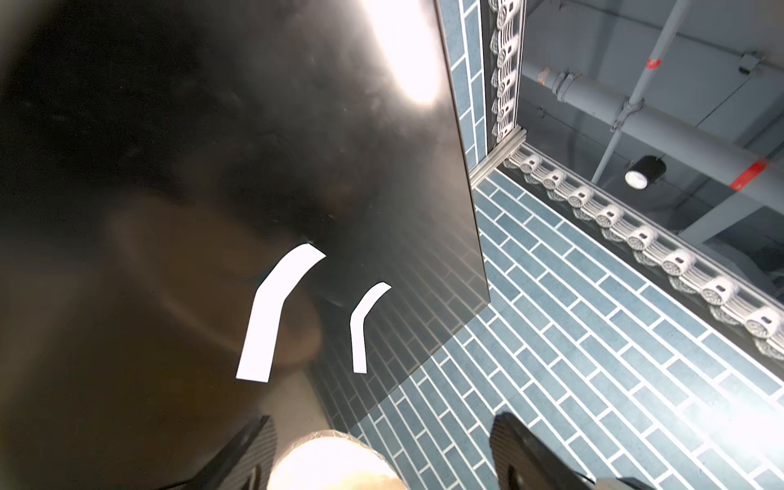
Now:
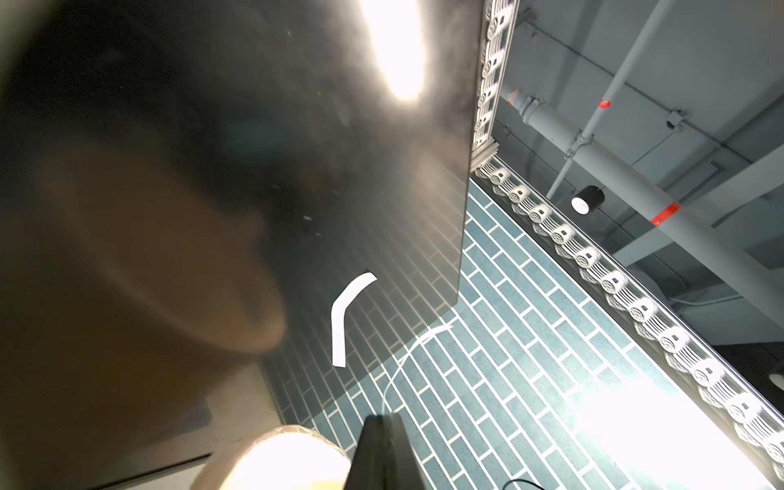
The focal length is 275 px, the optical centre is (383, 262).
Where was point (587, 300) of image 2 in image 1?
[646, 286]
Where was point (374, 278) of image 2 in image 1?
[388, 286]
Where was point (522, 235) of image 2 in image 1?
[562, 223]
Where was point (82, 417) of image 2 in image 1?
[156, 423]
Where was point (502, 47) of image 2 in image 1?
[516, 32]
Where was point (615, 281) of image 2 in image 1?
[679, 261]
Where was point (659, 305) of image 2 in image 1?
[741, 284]
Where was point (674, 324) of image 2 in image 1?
[763, 303]
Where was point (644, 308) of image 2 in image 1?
[721, 288]
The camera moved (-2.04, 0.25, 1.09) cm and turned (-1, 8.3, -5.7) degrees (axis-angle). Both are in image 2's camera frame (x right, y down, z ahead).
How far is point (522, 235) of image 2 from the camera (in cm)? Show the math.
Match in image 1: (562, 223)
Lens distortion: small
With the camera's turn undone = (562, 223) rotated by (1, -8.3, 5.7) degrees = (513, 236)
Disparity in x = 513 − 522 = -9 px, too small to triangulate
Estimated depth ≈ 74.4 cm
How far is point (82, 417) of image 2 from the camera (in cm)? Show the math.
Match in image 1: (156, 423)
Lens distortion: small, but non-square pixels can throw off triangulation
Estimated depth ≈ 13.8 cm
